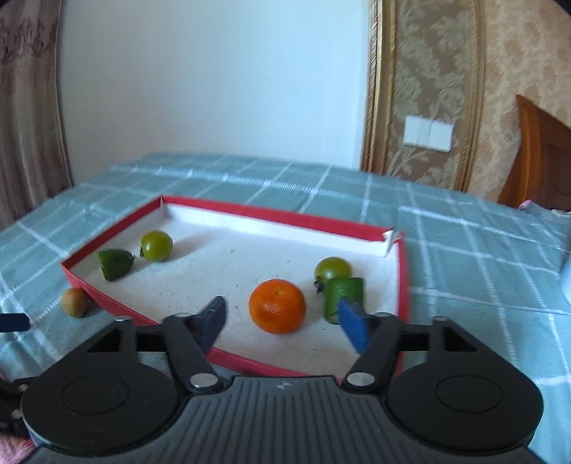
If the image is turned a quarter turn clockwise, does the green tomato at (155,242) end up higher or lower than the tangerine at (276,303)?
higher
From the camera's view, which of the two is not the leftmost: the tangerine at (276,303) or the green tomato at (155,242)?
the tangerine
